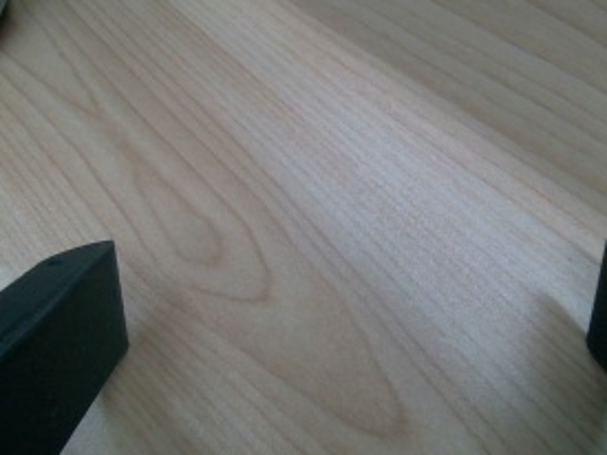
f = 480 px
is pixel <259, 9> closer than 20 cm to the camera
yes
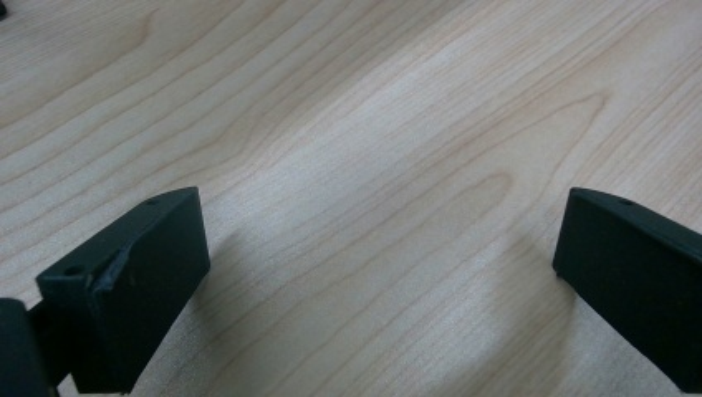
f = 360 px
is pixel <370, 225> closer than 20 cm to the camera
yes
